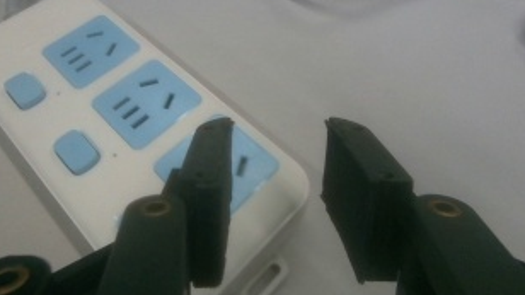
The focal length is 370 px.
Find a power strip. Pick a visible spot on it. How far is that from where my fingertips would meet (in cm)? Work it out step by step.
Where the fingertips would meet: at (275, 144), depth ~ 11.2 cm
Power strip: at (98, 106), depth ~ 15.1 cm
Ahead = object depth - fingertip depth = 15.1 - 11.2 = 3.9 cm
Right of the fingertips ~ -6.9 cm
Down from the fingertips ~ -1.3 cm
Total distance = sqrt(ahead**2 + right**2 + down**2) = sqrt(3.9**2 + (-6.9)**2 + (-1.3)**2) = 8.0 cm
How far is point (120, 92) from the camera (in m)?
0.154
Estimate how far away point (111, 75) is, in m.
0.159
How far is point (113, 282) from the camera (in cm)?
5.3
